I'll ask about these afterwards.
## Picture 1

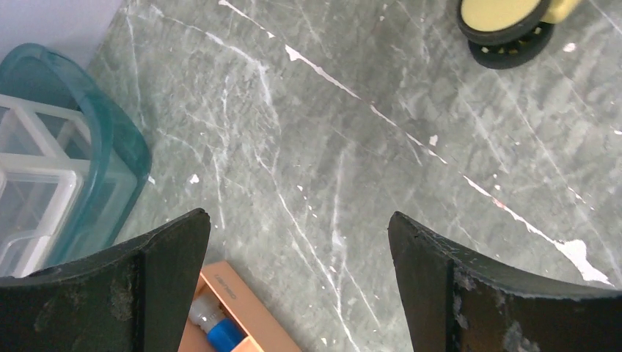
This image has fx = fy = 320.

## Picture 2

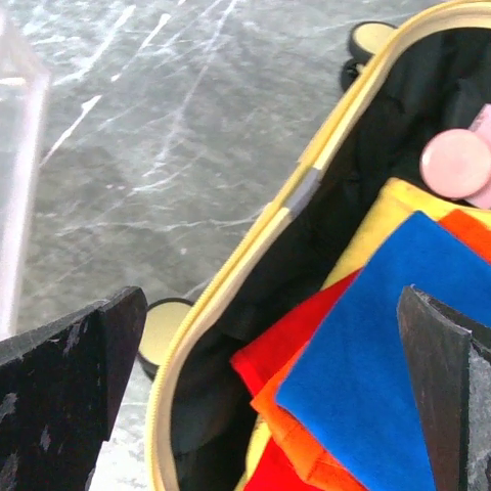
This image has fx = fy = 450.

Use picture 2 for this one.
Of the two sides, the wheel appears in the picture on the left.
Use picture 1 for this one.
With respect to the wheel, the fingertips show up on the left side of the frame.
